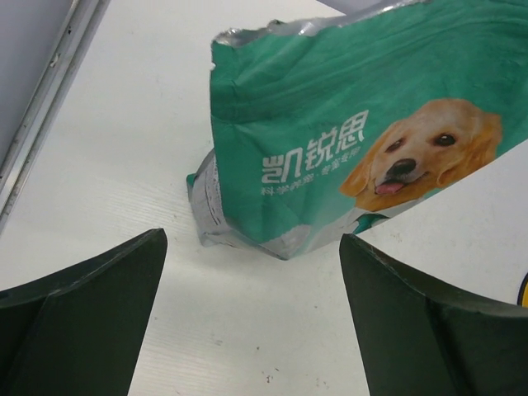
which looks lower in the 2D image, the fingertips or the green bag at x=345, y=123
The fingertips
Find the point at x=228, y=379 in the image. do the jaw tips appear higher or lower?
Higher
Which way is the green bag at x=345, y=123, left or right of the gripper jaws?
Right
